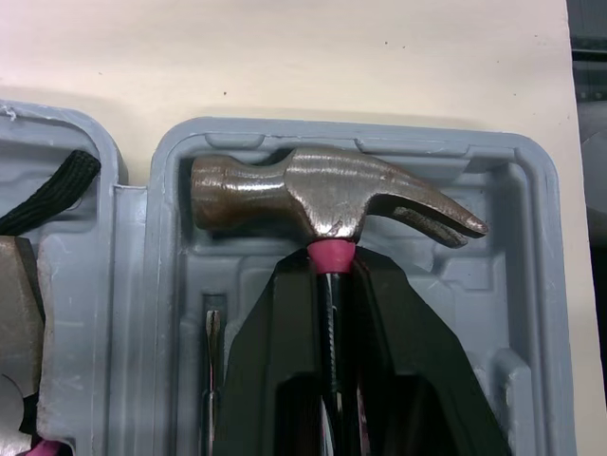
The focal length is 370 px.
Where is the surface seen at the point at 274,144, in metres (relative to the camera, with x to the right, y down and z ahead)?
(-0.009, -0.026, 0.110)

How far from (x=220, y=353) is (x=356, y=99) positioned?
0.328ft

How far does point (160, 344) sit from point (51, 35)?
116 millimetres

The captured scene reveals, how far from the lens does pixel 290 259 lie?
0.091m

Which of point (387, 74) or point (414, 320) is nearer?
point (414, 320)

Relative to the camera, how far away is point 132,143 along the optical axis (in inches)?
5.04

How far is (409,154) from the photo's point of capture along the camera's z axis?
0.380 ft

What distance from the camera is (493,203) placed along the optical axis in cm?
12.4

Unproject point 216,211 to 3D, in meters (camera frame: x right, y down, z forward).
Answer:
(-0.023, -0.006, 0.098)

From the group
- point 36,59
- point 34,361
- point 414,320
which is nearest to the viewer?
point 414,320

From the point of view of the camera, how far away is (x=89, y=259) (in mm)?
109

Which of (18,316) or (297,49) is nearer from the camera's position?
(18,316)

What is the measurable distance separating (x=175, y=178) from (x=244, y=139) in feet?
0.076

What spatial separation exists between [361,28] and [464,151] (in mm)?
64

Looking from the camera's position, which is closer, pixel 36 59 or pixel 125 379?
pixel 125 379

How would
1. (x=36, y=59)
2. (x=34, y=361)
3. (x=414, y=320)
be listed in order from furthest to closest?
(x=36, y=59), (x=34, y=361), (x=414, y=320)

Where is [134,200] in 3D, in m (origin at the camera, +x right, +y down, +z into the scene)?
(-0.050, -0.009, 0.110)

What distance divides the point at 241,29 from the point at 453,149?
8.9 cm

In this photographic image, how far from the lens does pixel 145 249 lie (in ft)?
0.355

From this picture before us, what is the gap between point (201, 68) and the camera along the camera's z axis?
13.5 centimetres

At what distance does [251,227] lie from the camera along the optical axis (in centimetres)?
10.9

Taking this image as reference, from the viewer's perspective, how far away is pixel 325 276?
8.7cm

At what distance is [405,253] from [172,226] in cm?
7.4
